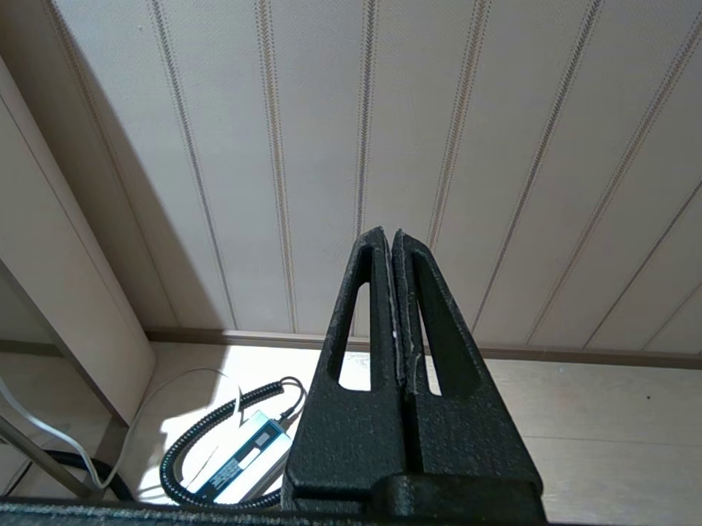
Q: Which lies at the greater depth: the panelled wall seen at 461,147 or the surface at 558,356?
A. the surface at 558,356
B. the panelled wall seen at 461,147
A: A
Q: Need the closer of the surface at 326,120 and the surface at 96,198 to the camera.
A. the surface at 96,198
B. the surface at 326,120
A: B
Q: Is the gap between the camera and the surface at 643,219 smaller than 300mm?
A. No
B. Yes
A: A
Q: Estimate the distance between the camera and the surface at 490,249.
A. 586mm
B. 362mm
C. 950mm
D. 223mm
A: A
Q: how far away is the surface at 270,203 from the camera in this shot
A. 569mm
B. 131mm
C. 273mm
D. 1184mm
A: A
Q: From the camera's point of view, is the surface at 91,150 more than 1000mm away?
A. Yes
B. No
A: B
